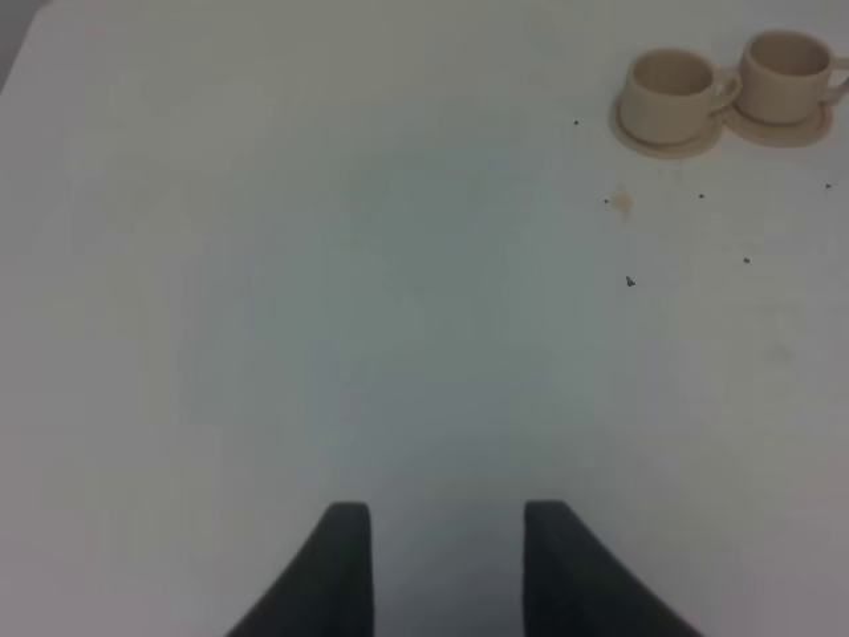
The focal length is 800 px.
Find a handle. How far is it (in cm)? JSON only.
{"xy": [730, 80], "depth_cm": 50.5}
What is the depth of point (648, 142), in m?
0.52
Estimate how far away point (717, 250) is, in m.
0.46
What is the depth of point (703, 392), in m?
0.40
